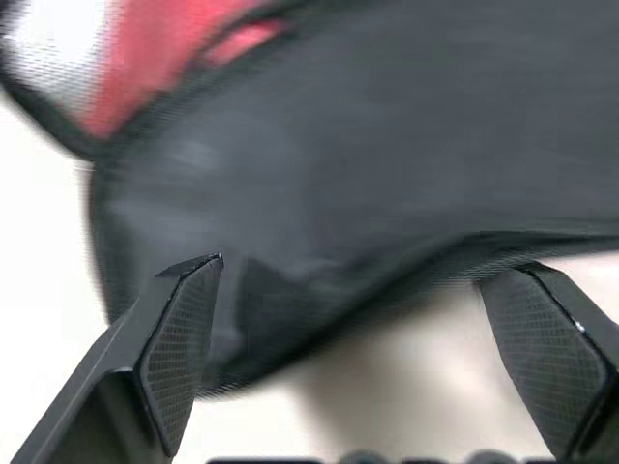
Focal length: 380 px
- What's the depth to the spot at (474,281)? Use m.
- Depth: 0.096 m.
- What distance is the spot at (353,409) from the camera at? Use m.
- Its depth is about 0.103 m.
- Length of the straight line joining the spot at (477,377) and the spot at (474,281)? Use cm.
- Around 2.6 cm, point to point.
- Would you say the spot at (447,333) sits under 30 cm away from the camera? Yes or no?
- Yes.
